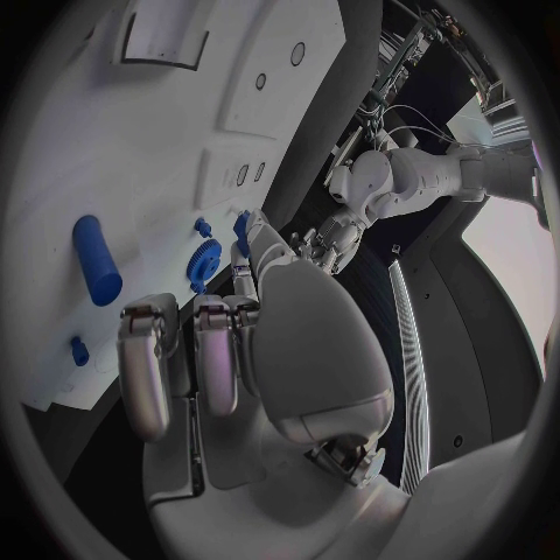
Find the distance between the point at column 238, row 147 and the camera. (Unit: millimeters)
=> 136 millimeters.
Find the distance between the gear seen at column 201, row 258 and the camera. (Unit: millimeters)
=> 194 millimeters.
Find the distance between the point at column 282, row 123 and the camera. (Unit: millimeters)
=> 162 millimeters.
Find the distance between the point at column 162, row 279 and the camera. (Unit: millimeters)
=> 156 millimeters.
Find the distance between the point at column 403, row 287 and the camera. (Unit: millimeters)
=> 2091 millimeters.
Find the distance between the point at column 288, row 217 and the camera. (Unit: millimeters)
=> 644 millimeters.
